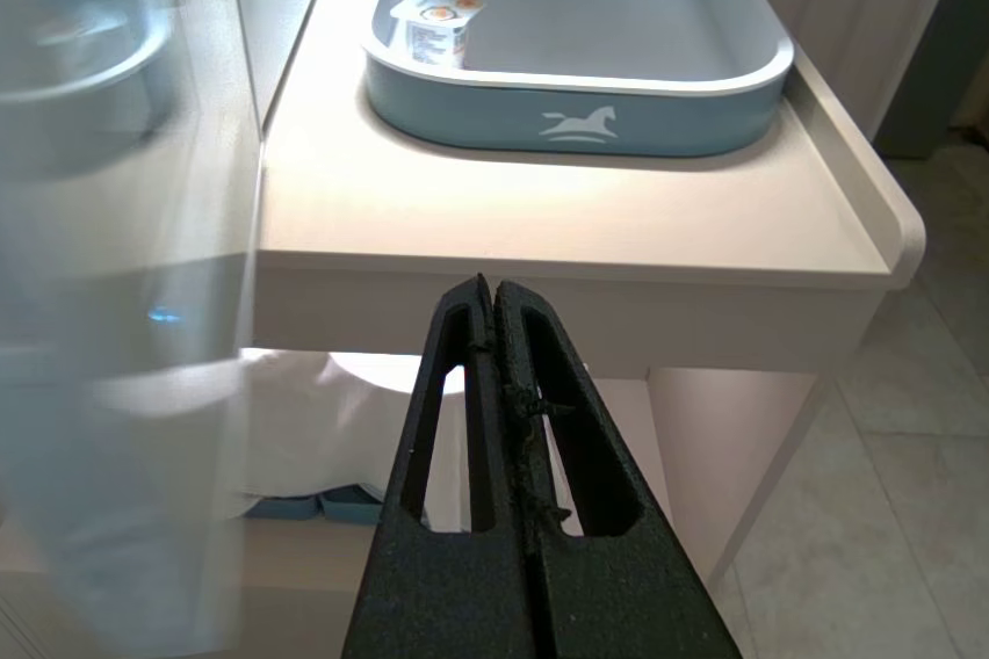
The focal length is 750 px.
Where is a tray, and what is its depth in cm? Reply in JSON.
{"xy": [630, 49], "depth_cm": 69.9}
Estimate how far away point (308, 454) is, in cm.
81.0
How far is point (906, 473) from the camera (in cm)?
142.8
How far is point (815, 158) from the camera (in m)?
0.56
